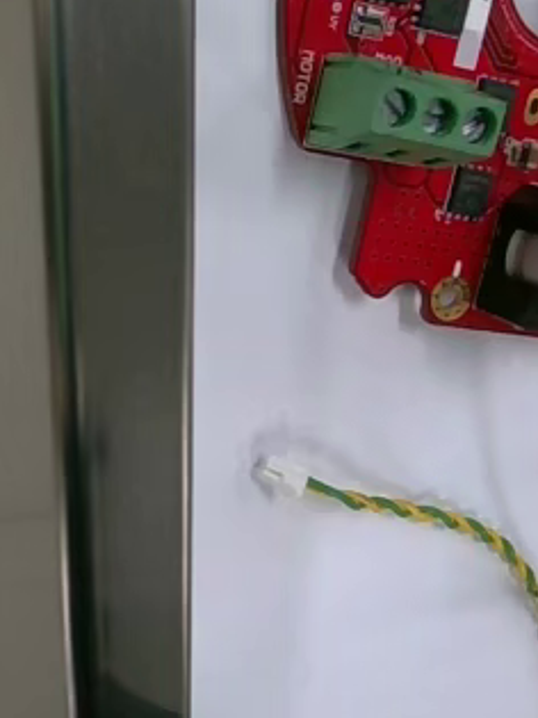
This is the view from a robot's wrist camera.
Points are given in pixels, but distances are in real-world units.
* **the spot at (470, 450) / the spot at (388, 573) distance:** 0.033 metres
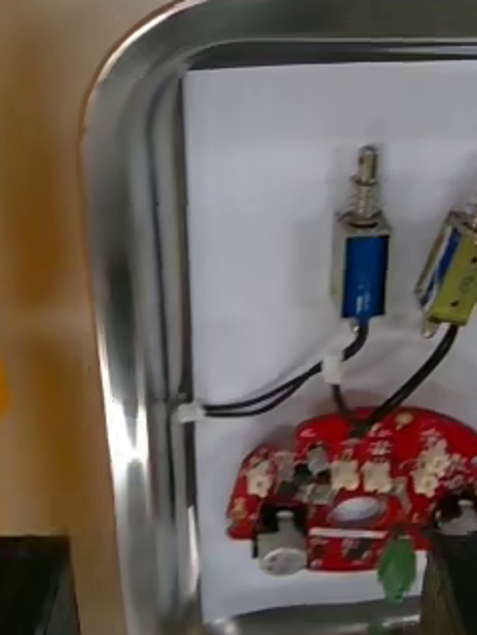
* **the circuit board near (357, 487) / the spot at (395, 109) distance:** 0.130 metres
